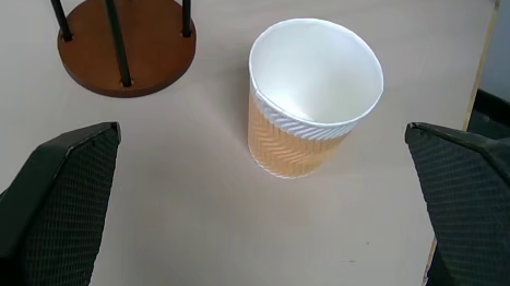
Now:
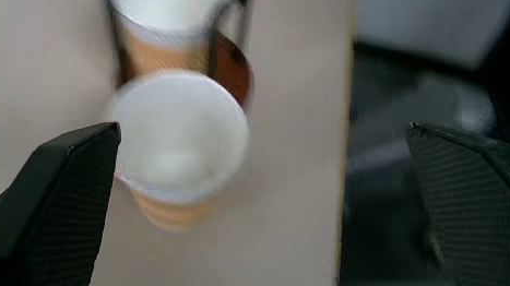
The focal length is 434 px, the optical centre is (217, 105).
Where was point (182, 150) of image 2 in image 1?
[299, 108]
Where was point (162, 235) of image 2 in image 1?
[262, 180]
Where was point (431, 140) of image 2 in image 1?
on the gripper
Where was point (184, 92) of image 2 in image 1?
[323, 45]
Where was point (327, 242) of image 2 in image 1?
[423, 235]
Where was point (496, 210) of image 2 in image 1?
on the gripper
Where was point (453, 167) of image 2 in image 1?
on the gripper
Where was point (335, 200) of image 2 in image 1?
hidden
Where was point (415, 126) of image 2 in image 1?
on the gripper
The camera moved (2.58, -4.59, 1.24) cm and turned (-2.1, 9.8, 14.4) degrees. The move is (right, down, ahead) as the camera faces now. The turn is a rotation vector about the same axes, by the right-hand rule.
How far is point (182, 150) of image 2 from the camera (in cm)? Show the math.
In image 1: (299, 108)
Lens distortion: small
With the camera's turn undone = (299, 108) rotated by (2.1, -9.8, -14.4) degrees = (221, 81)
Parallax in y = 81 − 150 = -69 px
Pixels from centre = 81 − 105 = -24 px
Depth = (focal length × move down − pixels from centre × move ahead) ÷ parallax = (434 × (-4.59) − (-24) × 1.24) ÷ (-69) = (-1992.06 − (-29.76)) ÷ (-69) = -1962.3 ÷ (-69) = 28.4 cm
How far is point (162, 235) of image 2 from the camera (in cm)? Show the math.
In image 1: (262, 180)
Lens distortion: small
With the camera's turn undone = (262, 180) rotated by (2.1, -9.8, -14.4) degrees = (203, 159)
Parallax in y = 159 − 235 = -76 px
Pixels from centre = 159 − 105 = 54 px
Depth = (focal length × move down − pixels from centre × move ahead) ÷ parallax = (434 × (-4.59) − 54 × 1.24) ÷ (-76) = (-1992.06 − 66.96) ÷ (-76) = -2059.02 ÷ (-76) = 27.1 cm
